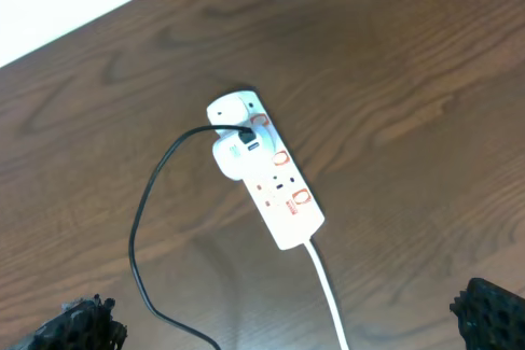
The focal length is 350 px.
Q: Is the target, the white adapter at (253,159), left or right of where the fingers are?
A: It's left for the white adapter at (253,159).
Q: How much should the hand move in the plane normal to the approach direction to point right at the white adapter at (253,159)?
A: Move 2.5 centimeters to the left and 6.0 centimeters down.
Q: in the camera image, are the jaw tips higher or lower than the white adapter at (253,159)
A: The jaw tips are lower in the camera image.
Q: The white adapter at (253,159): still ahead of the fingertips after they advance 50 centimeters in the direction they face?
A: no
